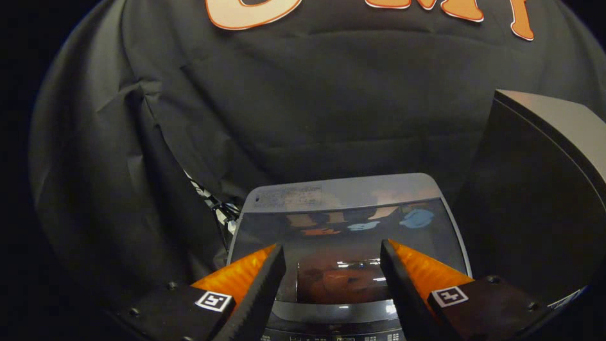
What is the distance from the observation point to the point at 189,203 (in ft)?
2.08

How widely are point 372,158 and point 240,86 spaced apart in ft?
1.57

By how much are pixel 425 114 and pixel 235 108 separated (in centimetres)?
56.2

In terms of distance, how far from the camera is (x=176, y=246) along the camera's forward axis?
0.45 meters

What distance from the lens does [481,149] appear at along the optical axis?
0.24m

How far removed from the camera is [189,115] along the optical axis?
0.59 metres

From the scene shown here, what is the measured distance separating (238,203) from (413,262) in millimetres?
785

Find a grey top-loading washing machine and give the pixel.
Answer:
[339, 190]

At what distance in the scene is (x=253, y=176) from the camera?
76.2 centimetres

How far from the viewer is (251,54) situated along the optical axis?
46.6 centimetres

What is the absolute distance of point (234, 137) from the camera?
2.186 ft

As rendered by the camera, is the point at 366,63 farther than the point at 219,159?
No

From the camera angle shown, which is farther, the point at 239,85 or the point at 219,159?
the point at 219,159

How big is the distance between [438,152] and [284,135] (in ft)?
1.67

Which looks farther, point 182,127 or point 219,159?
point 219,159

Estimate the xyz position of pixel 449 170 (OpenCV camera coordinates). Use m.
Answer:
(0.528, 0.003, 0.635)

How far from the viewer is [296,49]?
17.46 inches

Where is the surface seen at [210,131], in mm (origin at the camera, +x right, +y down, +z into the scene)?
(-311, -143, 646)
